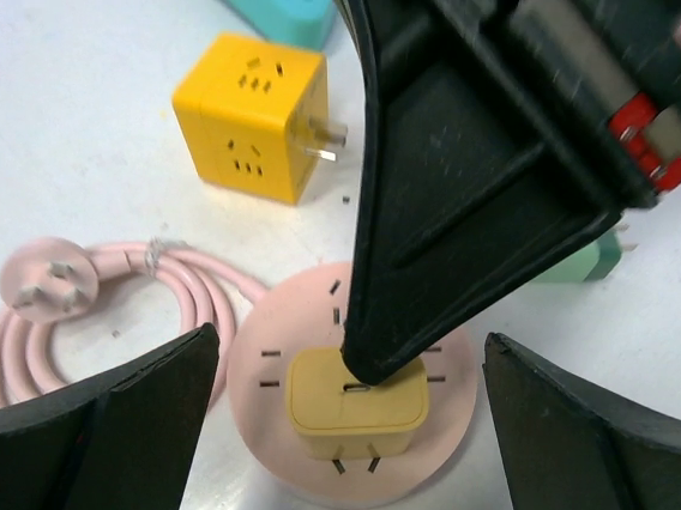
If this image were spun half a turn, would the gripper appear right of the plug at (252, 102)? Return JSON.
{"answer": "no"}

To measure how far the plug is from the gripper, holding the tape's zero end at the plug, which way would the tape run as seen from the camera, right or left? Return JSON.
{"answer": "right"}

